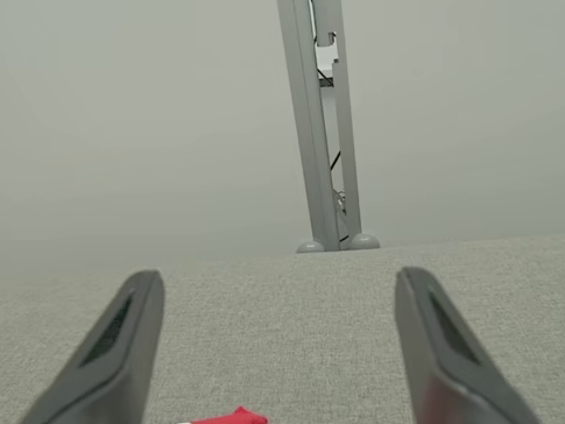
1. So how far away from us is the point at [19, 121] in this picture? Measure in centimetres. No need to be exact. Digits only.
76
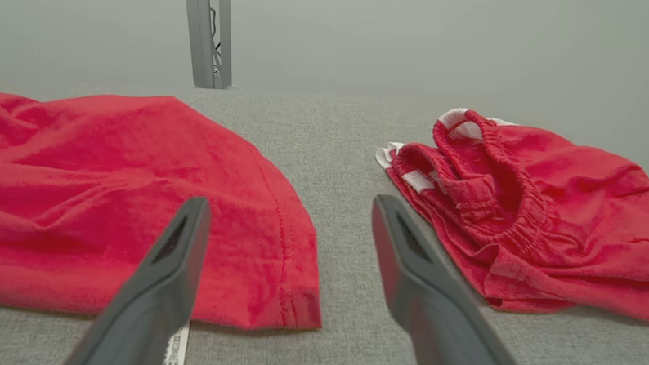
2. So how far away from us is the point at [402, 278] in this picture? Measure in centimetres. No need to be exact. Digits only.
9
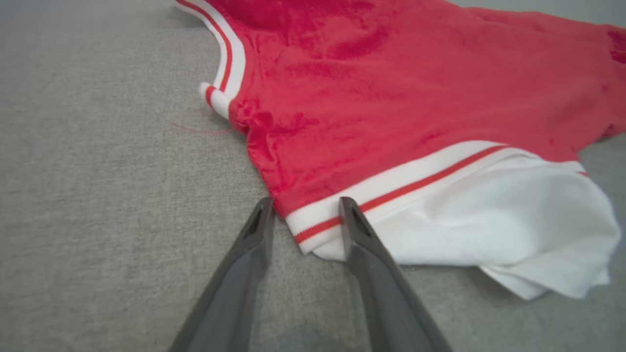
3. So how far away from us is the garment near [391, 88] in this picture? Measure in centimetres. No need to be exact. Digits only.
15
